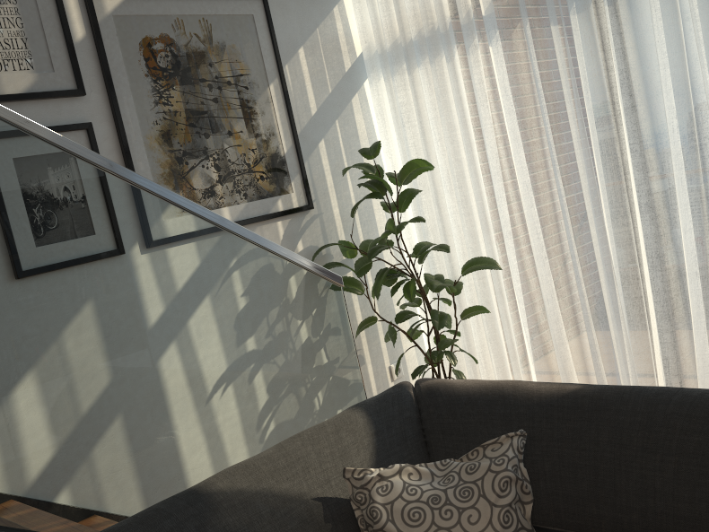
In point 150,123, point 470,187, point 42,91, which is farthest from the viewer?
point 470,187

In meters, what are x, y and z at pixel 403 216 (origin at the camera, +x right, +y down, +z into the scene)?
(0.24, -0.25, 3.95)

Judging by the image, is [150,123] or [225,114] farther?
[225,114]

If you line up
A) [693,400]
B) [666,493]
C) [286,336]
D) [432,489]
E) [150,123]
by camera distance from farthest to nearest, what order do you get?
[150,123]
[286,336]
[432,489]
[693,400]
[666,493]

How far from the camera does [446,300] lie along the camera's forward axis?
12.3ft

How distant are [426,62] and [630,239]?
1.24 meters

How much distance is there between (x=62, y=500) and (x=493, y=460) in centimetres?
89

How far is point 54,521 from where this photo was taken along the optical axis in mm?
1654

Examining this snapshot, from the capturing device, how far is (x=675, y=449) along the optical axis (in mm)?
1475

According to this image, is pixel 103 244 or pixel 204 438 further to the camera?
pixel 204 438

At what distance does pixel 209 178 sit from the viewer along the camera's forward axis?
3.32 metres

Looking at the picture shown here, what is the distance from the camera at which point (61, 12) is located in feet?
9.63

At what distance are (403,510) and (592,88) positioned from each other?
210cm

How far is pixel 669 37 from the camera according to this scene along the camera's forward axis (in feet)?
9.37

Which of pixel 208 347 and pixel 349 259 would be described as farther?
pixel 349 259

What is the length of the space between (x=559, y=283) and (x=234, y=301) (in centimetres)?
192

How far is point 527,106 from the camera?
339 cm

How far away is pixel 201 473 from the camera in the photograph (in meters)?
1.89

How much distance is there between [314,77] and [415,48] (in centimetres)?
50

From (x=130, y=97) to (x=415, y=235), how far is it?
155 cm

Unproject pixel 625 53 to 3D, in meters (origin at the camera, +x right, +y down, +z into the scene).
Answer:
(1.02, -0.80, 2.98)

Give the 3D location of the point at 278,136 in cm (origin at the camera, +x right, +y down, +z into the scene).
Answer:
(-34, -58, 359)

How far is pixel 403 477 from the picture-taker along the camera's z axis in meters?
1.68
